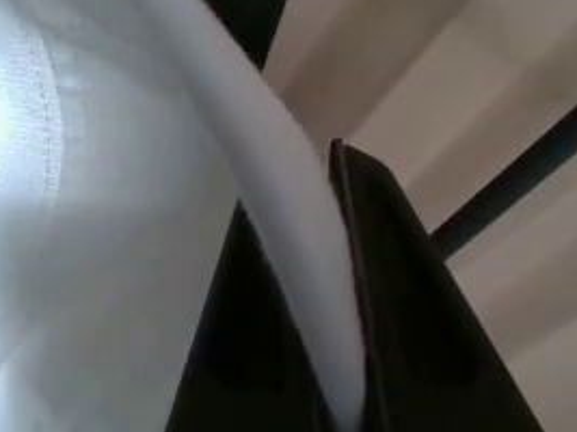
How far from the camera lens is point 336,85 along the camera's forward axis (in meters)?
0.826

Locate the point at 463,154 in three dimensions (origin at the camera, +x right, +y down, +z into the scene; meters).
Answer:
(0.204, -0.073, 0.821)

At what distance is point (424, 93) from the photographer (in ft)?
2.589

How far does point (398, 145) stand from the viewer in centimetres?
84.4

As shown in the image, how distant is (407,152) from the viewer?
84.6cm

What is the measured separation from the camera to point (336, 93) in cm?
83.3

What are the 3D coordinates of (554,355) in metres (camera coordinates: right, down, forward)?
(0.350, 0.183, 0.936)

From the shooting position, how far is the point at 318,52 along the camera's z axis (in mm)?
805

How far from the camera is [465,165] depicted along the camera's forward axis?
2.716 ft

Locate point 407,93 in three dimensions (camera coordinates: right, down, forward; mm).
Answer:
(135, -140, 798)

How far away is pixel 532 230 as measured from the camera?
0.823 meters

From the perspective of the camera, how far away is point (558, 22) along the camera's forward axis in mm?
682
